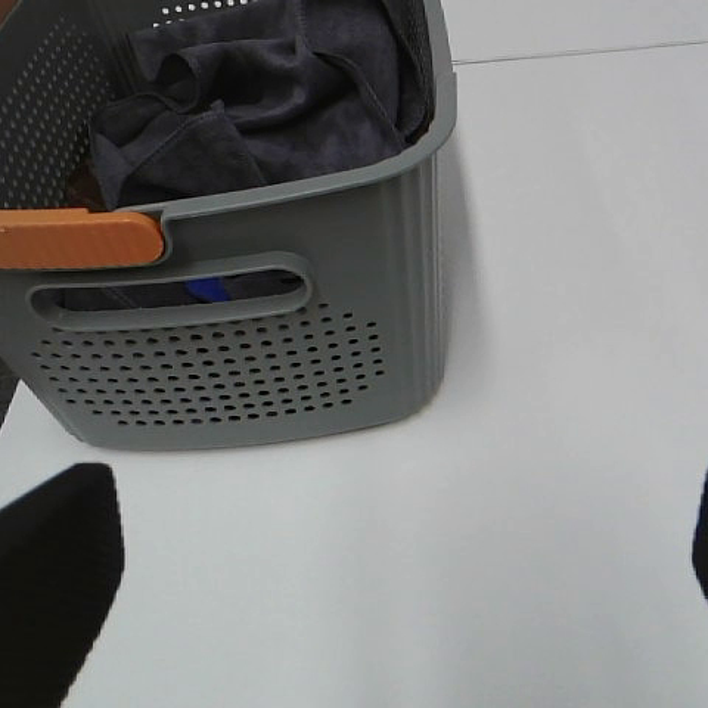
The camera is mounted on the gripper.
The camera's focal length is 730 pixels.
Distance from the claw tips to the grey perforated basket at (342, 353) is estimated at 24.7 centimetres.
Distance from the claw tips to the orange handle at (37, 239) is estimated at 22.1 centimetres.
